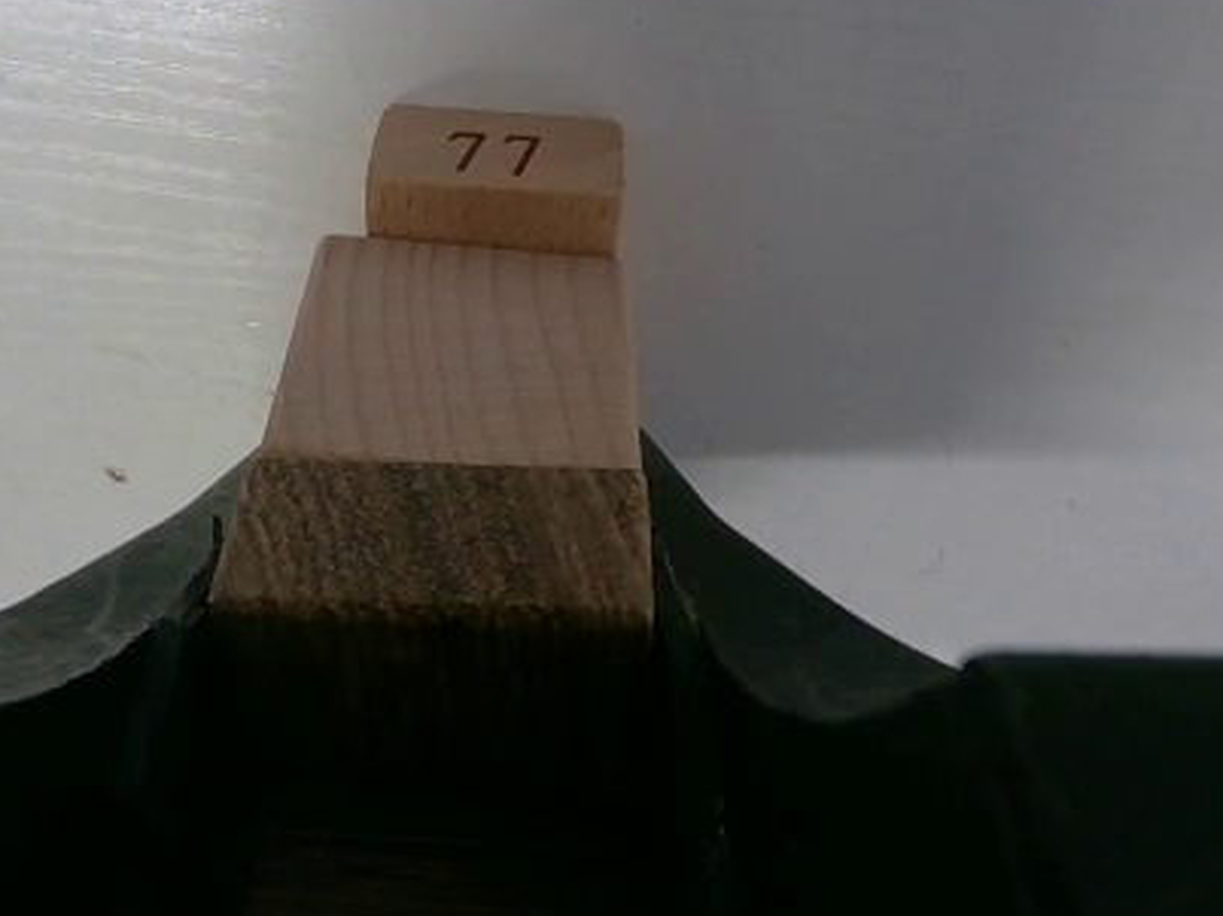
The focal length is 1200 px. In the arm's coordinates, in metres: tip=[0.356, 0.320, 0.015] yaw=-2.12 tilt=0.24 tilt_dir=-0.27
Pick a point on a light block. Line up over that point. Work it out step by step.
Light block: at (457, 354)
Spot straight below the gripper: (463, 436)
Offset right in the image ~ 0.004 m
Offset up in the image ~ 0.040 m
Image right, in the arm's axes = (cos(yaw), sin(yaw)) = (cos(-2.12), sin(-2.12)) = (-0.522, -0.853)
Image up, in the arm's axes = (-sin(yaw), cos(yaw)) = (0.853, -0.522)
Move = offset right * image right + offset up * image up = 0.004 * (-0.522, -0.853) + 0.040 * (0.853, -0.522) = (0.032, -0.024) m
Goal = tip + move = (0.356, 0.320) + (0.032, -0.024) = (0.388, 0.296) m
Length of the move = sqrt(0.032**2 + (-0.024)**2) = 0.040 m
Lined up to begin with (within 0.02 m)? 0.040 >= 0.02, so no
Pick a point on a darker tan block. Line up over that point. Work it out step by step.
Darker tan block: at (436, 537)
Spot straight below the gripper: (463, 436)
Offset right in the image ~ 0.005 m, after correcting for the viewing angle (in raw pixels, the point is left of the landing spot)
Offset up in the image ~ 0.039 m, after correcting for the viewing angle (in raw pixels, the point is below the landing spot)
Image right, in the arm's axes = (cos(yaw), sin(yaw)) = (cos(-2.12), sin(-2.12)) = (-0.522, -0.853)
Image up, in the arm's axes = (-sin(yaw), cos(yaw)) = (0.853, -0.522)
Move = offset right * image right + offset up * image up = 0.005 * (-0.522, -0.853) + 0.039 * (0.853, -0.522) = (0.031, -0.025) m
Goal = tip + move = (0.356, 0.320) + (0.031, -0.025) = (0.387, 0.295) m
Length of the move = sqrt(0.031**2 + (-0.025)**2) = 0.040 m
Lined up to begin with (within 0.02 m)? 0.040 >= 0.02, so no
